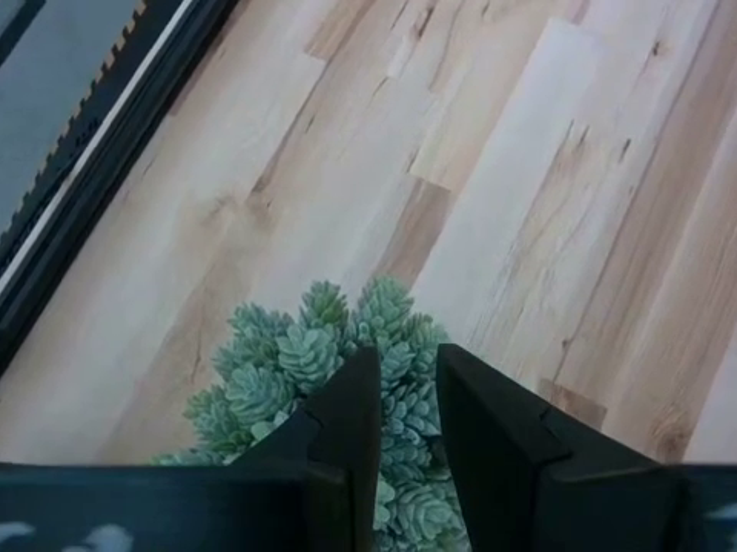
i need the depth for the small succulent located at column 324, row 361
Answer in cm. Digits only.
17.9
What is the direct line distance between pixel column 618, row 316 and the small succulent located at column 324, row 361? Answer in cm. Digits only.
20.1
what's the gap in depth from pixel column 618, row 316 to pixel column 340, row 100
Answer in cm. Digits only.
6.4
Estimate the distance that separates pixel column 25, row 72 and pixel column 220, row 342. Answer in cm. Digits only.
173.6
